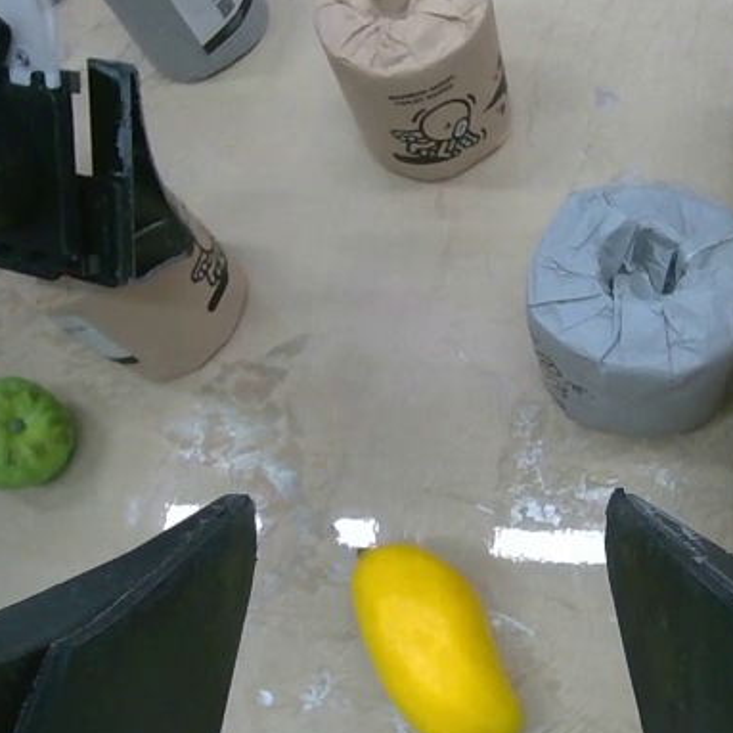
Query: To approach the yellow fruit at 422,617 from the side facing the grey-wrapped roll at 645,297, do I come in from the right or left, in the camera view?
Result: right
Query: If the arm must stay on the far side of the grey-wrapped roll at 645,297 from the tan roll at 404,23, which side of the grey-wrapped roll at 645,297 should it be on, right or left?
Result: right
